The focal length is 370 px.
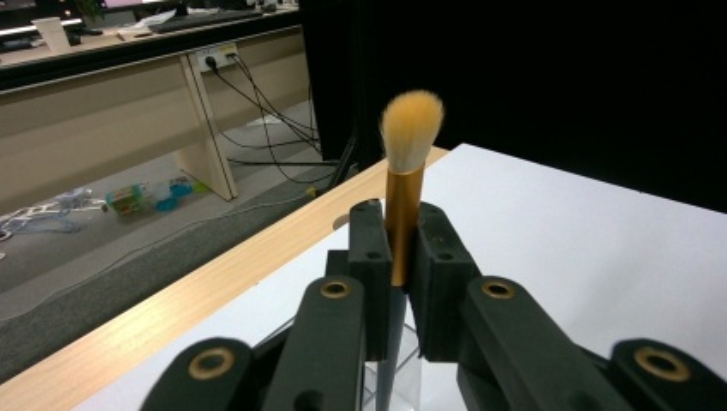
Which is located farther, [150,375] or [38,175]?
[38,175]

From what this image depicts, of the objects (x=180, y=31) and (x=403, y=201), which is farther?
(x=180, y=31)

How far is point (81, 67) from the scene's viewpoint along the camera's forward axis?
34.33 inches

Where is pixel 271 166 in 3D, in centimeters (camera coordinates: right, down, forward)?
(-49.3, -21.0, 200.1)

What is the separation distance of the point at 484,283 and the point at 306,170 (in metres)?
1.899

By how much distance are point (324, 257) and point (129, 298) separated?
122.1 centimetres

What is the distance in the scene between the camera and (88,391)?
1.046ft

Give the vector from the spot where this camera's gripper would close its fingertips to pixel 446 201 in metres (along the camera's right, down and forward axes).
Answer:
(0.096, -0.013, 0.360)

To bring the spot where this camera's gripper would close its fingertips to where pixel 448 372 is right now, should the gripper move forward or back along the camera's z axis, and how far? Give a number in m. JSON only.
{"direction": "forward", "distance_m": 0.173}

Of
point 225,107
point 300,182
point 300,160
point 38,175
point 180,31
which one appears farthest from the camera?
point 300,160

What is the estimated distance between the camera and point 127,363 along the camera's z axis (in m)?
0.338

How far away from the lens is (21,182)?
1192 millimetres

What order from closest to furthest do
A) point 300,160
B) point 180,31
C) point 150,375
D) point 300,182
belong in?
point 150,375 < point 180,31 < point 300,182 < point 300,160

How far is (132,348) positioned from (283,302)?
0.149 m

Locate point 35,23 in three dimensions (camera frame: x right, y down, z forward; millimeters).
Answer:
(-1160, -647, 1309)

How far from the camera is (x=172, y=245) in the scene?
152.8 centimetres

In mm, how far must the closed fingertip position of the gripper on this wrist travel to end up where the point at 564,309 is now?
284

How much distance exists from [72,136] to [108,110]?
140mm

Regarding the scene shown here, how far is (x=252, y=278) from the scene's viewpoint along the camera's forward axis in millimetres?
419

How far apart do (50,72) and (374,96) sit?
952 mm

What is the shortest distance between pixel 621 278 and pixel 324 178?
5.144ft

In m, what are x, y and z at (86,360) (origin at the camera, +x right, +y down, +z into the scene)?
(-0.259, 0.145, 0.345)

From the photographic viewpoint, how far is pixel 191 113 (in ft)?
4.814

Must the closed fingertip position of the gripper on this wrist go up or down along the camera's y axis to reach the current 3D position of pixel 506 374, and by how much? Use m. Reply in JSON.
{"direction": "down", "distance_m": 0.017}

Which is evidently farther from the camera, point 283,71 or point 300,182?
point 300,182

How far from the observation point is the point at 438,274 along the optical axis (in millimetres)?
78

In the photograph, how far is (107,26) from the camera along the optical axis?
1.632 metres
